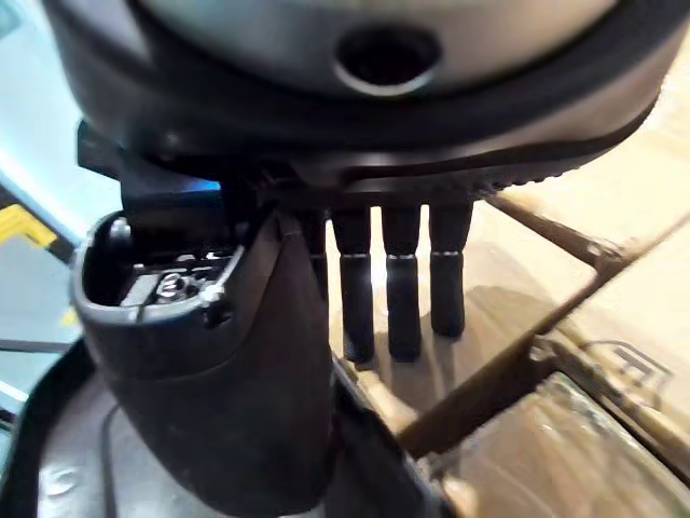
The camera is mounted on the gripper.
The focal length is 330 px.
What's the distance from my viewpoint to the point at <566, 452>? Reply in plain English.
87 mm from the camera.
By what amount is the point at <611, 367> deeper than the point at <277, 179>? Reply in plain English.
Something like 35 mm.
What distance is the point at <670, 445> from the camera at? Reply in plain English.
I'd say 81 mm.
